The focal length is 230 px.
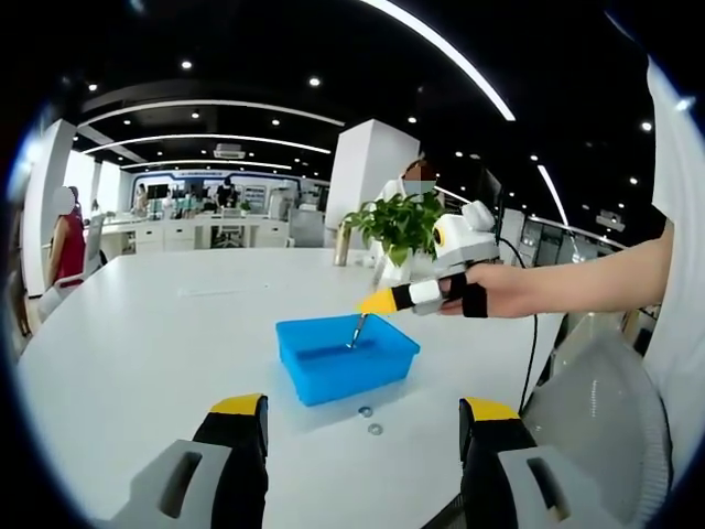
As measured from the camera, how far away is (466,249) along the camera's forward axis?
0.242m

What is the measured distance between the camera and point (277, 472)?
0.147m

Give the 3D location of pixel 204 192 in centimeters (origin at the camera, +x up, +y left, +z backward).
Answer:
(205.5, 354.0, -383.6)

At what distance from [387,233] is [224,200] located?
4941 mm

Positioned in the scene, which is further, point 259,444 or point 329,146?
point 329,146

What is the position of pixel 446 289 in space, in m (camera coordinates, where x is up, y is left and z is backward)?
(-0.003, -0.089, -0.250)

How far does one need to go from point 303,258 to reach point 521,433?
0.979 m

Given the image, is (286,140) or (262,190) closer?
(286,140)

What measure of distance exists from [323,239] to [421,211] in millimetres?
2191

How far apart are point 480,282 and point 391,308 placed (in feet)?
0.352

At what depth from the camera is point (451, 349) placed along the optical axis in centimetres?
41.3

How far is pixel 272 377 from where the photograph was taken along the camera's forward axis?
10.68 inches

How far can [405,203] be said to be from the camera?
742 millimetres

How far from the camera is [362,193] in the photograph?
2.960m

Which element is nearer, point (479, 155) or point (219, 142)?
point (479, 155)

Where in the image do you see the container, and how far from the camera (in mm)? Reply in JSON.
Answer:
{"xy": [321, 376], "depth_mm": 226}

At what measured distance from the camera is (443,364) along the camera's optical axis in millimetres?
363

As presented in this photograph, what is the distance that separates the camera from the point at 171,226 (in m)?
1.754
